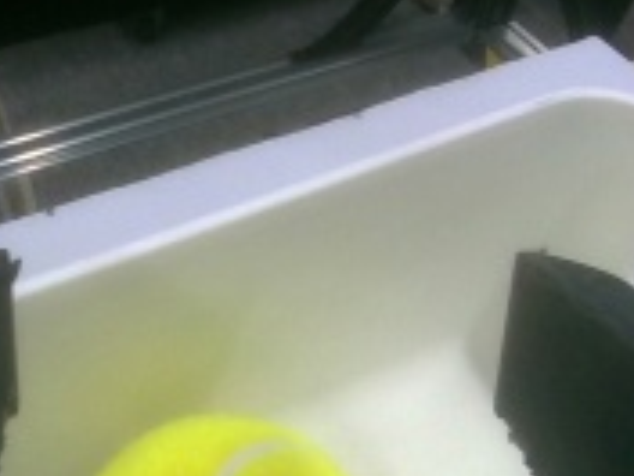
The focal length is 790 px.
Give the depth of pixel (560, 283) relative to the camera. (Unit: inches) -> 4
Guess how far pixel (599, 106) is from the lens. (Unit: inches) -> 7
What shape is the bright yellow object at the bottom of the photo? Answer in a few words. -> Round, like a sphere
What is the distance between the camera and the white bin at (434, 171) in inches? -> 7
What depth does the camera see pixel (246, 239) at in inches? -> 6
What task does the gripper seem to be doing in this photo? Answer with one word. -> Grasping
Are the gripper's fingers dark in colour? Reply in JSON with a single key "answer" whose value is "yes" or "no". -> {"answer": "yes"}
